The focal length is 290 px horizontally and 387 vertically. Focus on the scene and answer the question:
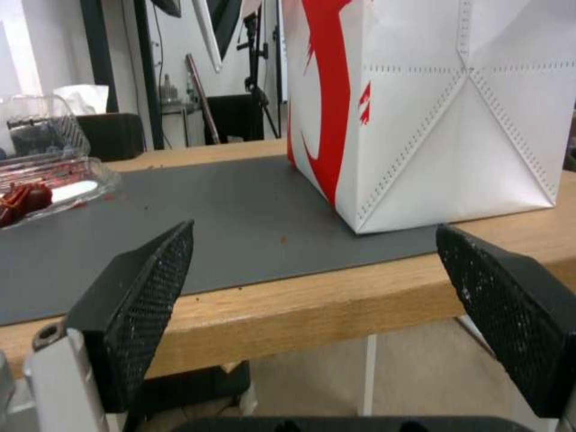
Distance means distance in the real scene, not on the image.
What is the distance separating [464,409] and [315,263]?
1.163 m

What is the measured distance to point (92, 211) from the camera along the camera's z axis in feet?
1.150

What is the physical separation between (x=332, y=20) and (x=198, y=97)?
8.360ft

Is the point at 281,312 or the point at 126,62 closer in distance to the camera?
the point at 281,312

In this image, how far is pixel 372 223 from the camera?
0.746 feet

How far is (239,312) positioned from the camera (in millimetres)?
158

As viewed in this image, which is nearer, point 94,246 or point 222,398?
point 94,246

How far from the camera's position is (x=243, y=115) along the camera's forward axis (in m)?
2.637

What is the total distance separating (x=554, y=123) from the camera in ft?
0.754

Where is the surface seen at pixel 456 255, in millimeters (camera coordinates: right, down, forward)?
(63, 11, 109)

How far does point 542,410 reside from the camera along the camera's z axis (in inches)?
2.84

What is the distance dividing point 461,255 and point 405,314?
64 millimetres

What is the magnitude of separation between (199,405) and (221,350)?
3.629 ft

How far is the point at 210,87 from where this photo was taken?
8.856 ft

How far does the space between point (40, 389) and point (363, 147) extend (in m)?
0.198

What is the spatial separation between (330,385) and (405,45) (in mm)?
1136

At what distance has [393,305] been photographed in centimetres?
16.1

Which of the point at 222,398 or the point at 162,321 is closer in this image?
the point at 162,321

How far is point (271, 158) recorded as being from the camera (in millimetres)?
571

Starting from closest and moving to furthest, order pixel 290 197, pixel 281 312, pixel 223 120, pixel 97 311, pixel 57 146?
pixel 97 311, pixel 281 312, pixel 290 197, pixel 57 146, pixel 223 120

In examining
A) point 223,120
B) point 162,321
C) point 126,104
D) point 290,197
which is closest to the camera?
point 162,321

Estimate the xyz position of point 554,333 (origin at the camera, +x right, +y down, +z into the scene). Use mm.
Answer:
(63, 21, 68)

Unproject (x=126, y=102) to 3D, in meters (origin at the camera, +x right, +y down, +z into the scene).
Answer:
(-0.570, -0.300, 1.016)
